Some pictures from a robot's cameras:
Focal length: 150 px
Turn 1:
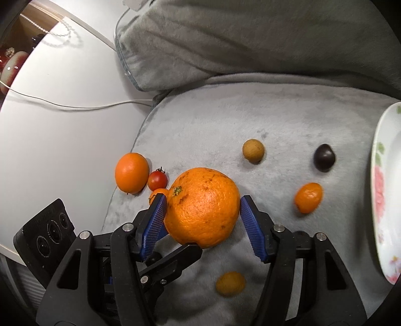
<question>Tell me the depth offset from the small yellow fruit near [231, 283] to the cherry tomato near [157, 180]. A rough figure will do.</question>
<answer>5 inches</answer>
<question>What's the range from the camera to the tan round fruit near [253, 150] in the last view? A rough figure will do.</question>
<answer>6 inches</answer>
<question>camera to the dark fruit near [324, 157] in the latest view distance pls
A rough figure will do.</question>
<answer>4 inches</answer>
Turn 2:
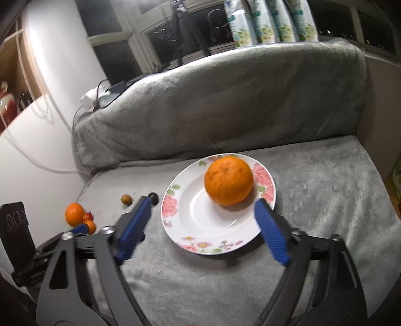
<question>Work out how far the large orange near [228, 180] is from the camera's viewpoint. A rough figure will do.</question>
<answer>8 inches</answer>
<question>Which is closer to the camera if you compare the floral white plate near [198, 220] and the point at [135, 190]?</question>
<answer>the floral white plate near [198, 220]</answer>
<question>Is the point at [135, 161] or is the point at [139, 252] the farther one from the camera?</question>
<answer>the point at [135, 161]</answer>
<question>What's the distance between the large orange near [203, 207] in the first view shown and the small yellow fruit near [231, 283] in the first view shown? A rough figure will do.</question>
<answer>3 inches</answer>
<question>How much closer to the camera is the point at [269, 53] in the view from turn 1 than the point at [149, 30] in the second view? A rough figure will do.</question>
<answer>23 inches</answer>
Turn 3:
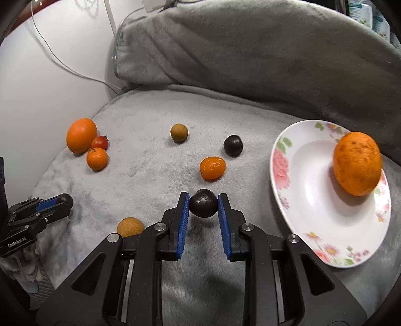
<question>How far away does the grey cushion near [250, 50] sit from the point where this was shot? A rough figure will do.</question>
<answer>7 inches</answer>
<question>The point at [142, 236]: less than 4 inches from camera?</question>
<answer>yes</answer>
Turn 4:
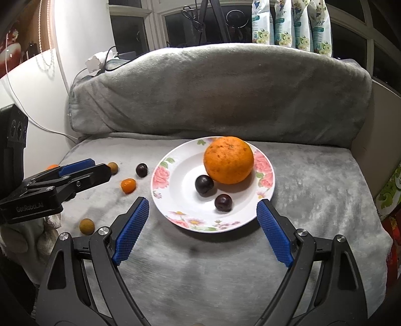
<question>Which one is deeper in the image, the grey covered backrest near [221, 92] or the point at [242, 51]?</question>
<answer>the grey covered backrest near [221, 92]</answer>
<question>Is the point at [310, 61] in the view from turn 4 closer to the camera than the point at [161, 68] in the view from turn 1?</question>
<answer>yes</answer>
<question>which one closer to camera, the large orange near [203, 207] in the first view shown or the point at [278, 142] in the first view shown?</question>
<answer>the large orange near [203, 207] in the first view shown</answer>
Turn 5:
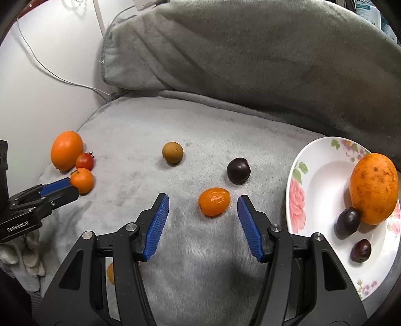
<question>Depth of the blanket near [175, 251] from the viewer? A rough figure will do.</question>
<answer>5 inches</answer>
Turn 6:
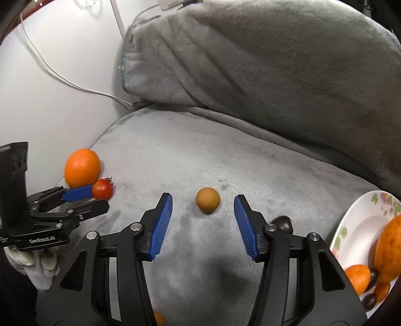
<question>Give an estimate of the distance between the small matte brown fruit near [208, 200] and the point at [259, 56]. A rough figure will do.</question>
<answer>6 inches</answer>
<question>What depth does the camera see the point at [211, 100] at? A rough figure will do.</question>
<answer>9 inches</answer>
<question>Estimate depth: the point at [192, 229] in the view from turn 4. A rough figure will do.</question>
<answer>6 inches</answer>
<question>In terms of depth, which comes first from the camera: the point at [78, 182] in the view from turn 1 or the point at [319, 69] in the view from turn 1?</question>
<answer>the point at [319, 69] in the view from turn 1</answer>
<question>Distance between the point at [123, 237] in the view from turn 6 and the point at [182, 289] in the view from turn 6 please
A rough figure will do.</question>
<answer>4 inches</answer>
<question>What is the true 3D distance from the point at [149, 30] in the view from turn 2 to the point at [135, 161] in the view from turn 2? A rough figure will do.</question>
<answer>37 inches</answer>
